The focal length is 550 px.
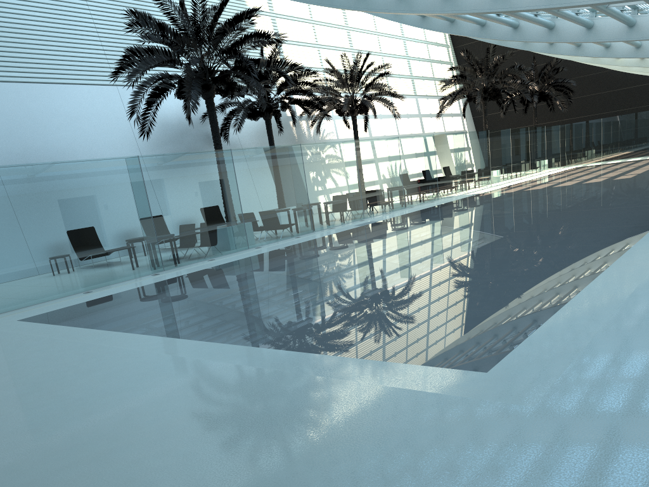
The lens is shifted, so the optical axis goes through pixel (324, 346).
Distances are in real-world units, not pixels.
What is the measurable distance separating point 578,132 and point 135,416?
127 feet

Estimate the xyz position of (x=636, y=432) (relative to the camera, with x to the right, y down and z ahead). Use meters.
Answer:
(1.75, 0.48, 3.10)

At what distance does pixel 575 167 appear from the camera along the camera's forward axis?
3460 centimetres

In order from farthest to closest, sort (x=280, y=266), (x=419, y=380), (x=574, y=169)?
(x=574, y=169) → (x=280, y=266) → (x=419, y=380)

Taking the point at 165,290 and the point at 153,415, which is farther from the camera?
the point at 165,290

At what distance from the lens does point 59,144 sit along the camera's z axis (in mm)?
17726

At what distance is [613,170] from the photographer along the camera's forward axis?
88.0 feet

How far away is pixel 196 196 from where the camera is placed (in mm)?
13780

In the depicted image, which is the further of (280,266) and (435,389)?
(280,266)

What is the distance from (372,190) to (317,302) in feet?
42.8

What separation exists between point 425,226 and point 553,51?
1036 centimetres

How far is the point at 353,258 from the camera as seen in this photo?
36.8 ft

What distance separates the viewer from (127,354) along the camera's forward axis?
6.31 metres

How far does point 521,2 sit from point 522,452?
9225 millimetres

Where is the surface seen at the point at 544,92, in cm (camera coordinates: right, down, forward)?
(1404, -1619, 3532)

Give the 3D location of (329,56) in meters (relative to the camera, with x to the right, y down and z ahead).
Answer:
(0.28, -15.19, 28.94)

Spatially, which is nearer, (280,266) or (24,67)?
(280,266)

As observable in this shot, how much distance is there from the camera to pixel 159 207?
511 inches

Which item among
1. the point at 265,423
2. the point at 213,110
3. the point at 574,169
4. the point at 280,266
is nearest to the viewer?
the point at 265,423

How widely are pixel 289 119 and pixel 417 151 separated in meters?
7.35

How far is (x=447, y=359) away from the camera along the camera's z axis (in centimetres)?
478

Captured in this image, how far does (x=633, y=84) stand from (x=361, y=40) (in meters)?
17.2

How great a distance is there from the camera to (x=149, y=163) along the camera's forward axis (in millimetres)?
12705
